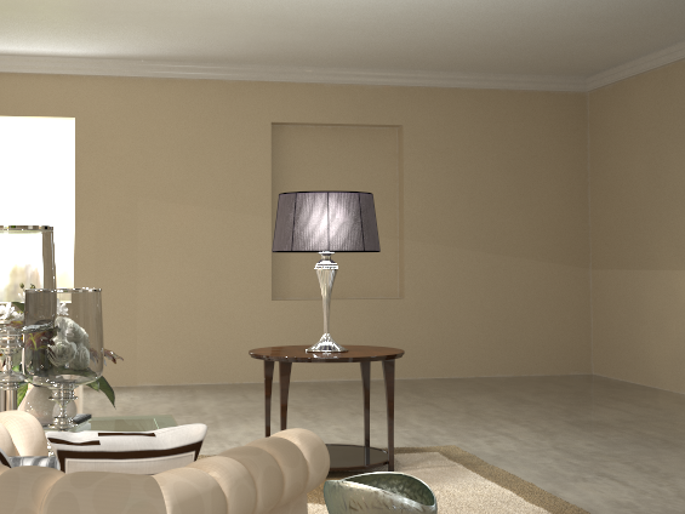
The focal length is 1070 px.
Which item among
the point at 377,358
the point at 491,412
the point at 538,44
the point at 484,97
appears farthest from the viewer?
the point at 484,97

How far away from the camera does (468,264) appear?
330 inches

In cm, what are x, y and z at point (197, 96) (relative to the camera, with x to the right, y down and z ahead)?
(-108, -119, 788)

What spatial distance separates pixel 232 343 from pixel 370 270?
48.3 inches

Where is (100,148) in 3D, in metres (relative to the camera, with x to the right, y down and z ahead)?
(-1.76, -0.79, 7.72)

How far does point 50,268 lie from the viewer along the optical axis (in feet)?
9.45

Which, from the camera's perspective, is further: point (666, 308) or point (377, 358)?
point (666, 308)

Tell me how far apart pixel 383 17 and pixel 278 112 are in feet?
5.86

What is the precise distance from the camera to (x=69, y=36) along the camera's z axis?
22.7 ft

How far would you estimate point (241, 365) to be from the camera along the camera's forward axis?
796 cm

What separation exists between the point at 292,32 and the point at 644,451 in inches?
133

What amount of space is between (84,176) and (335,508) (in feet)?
17.6

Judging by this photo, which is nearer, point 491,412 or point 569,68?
point 491,412

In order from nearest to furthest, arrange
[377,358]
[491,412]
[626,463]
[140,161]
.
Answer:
[377,358]
[626,463]
[491,412]
[140,161]

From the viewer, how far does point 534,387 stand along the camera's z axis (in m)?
7.72

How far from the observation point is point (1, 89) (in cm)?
756

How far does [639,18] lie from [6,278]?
15.9ft

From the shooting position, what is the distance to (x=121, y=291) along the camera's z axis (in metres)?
7.75

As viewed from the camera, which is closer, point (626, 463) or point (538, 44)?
point (626, 463)

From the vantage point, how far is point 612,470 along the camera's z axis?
15.3 feet

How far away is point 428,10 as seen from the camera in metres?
6.26

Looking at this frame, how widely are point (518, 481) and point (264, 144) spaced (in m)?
4.24

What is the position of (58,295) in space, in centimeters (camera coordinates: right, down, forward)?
(-81, 11, 305)
